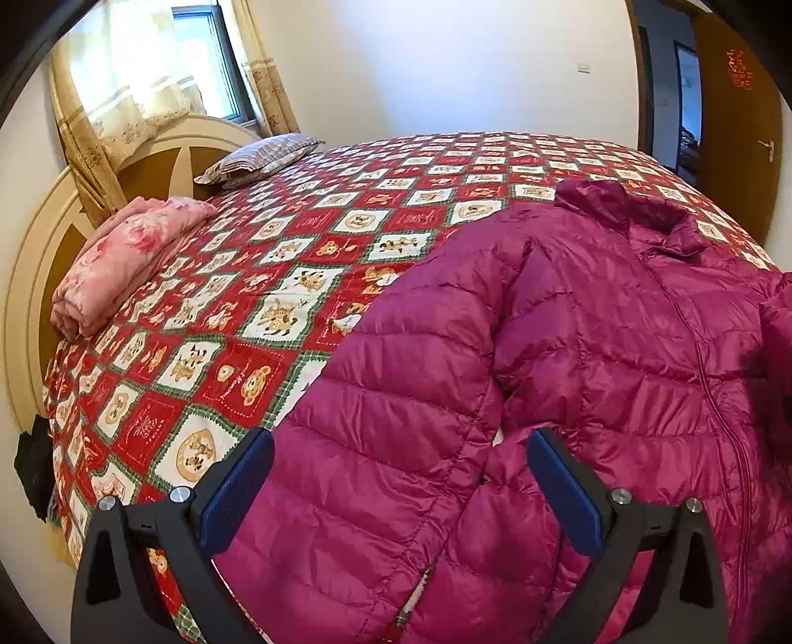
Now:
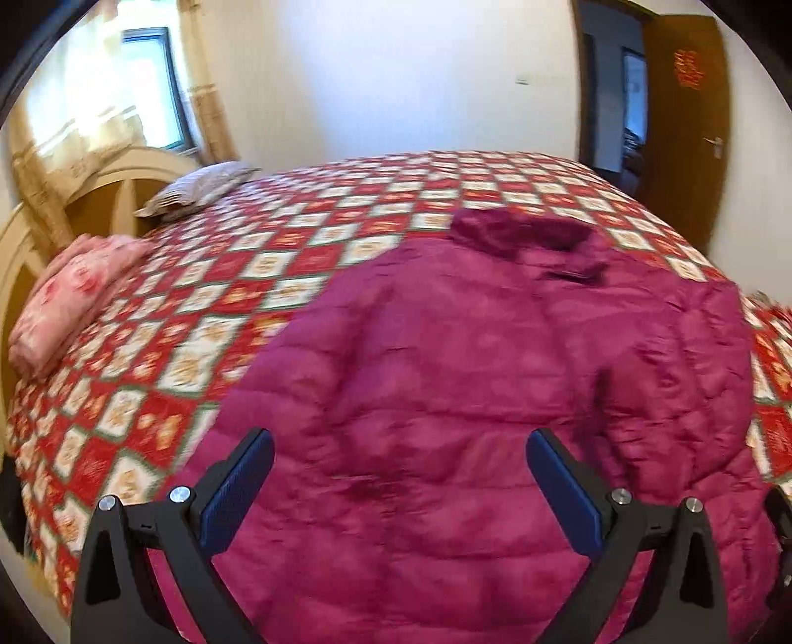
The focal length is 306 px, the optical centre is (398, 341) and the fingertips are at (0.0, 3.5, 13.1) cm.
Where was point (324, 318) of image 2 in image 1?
[468, 261]
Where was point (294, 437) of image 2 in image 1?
[451, 383]
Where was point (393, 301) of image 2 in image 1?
[534, 252]
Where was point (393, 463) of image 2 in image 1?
[579, 407]
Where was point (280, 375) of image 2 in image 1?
[429, 315]
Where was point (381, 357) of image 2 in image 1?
[542, 302]
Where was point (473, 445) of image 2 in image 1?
[637, 393]
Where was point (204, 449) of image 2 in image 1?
[310, 403]
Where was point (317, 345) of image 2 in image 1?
[468, 286]
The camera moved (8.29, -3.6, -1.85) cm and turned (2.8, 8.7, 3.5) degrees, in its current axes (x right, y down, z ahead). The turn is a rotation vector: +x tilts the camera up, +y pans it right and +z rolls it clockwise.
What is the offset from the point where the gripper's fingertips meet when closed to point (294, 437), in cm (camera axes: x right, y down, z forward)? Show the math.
In image 1: (451, 383)
Lens distortion: too large to triangulate
Depth ≈ 21.1 cm
Right of the camera ≈ -7.8 cm
Down from the camera ≈ 7.1 cm
From the fingertips = (right, down, depth) − fingertips = (-7.8, 7.1, 21.1) − (0.0, 3.5, 13.1) = (-7.8, 3.6, 8.0) cm
Would the fingertips close on that exact spot? no
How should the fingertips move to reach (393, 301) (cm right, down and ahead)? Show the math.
In image 1: (534, 252)
Lens distortion: too large to triangulate
Depth ≈ 26.6 cm
Right of the camera = (x − centre x) × depth ÷ focal length = (393 − 398) × 26.6 ÷ 306 = -0.4 cm
Down from the camera = (y − centre y) × depth ÷ focal length = (301 − 341) × 26.6 ÷ 306 = -3.5 cm
From the fingertips = (right, down, depth) − fingertips = (-0.4, -3.5, 26.6) − (0.0, 3.5, 13.1) = (-0.4, -7.0, 13.5) cm
Would the fingertips close on that exact spot? no
